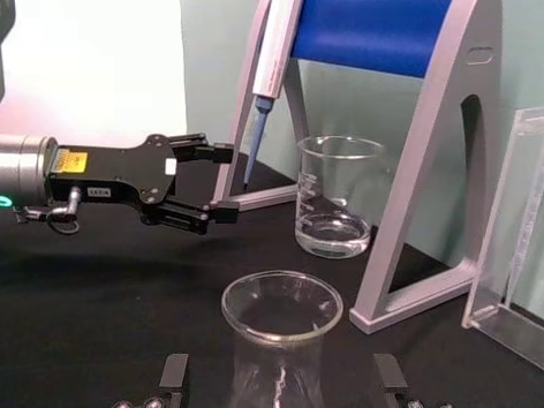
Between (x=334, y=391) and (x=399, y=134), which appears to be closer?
(x=334, y=391)

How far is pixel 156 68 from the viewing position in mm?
1027

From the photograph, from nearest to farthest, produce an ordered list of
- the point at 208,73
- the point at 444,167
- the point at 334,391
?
the point at 334,391
the point at 444,167
the point at 208,73

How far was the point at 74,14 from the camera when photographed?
0.918m

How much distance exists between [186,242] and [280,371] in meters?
0.375

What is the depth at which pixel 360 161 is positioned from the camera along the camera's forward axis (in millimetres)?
455

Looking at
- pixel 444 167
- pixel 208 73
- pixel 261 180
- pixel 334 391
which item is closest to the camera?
pixel 334 391

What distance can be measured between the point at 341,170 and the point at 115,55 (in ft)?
2.360

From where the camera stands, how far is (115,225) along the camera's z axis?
0.558 m

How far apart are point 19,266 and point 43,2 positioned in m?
0.655

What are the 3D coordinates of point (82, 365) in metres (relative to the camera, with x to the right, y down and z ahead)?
(-0.142, 0.121, 0.330)

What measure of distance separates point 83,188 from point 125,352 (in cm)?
13.2

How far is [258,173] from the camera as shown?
761mm

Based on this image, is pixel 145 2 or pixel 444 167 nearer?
pixel 444 167

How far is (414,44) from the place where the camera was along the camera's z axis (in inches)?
14.24

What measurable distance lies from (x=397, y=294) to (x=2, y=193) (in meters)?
0.338

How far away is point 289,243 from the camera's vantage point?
53.2 cm

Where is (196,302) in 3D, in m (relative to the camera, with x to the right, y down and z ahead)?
(-0.069, 0.091, 0.413)

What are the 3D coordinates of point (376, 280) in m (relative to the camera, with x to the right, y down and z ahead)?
(0.086, 0.063, 0.374)

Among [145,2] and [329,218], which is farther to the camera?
[145,2]

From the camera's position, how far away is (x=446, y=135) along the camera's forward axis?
47.0 cm

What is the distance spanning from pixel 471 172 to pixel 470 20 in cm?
13.5

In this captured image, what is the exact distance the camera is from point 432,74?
0.338m
